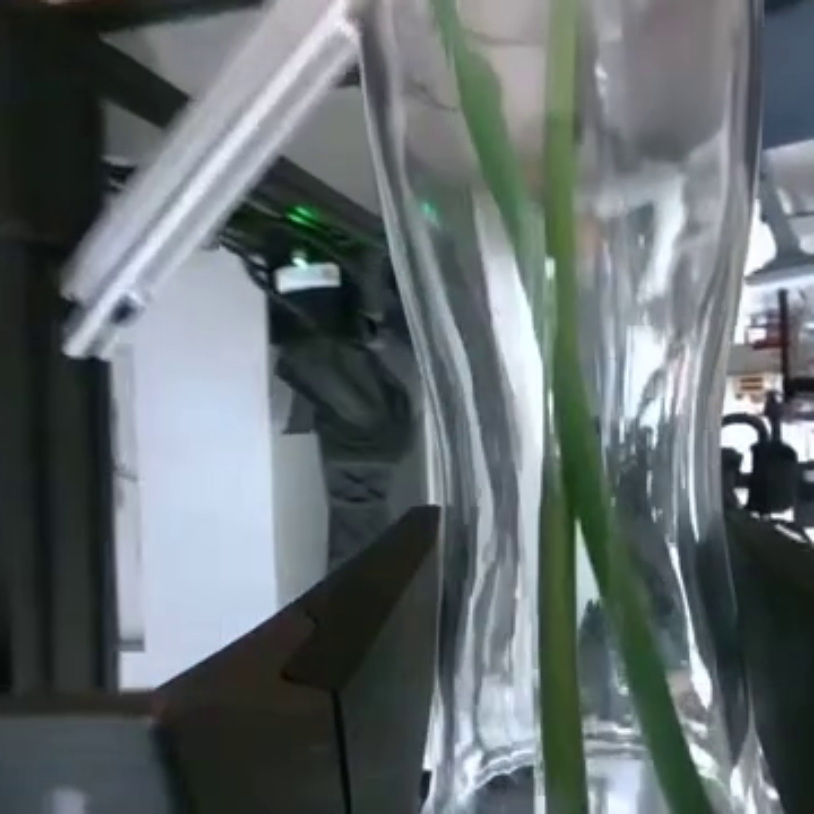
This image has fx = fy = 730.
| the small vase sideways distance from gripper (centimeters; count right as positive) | +1 |
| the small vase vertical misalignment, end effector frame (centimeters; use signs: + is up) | +6 |
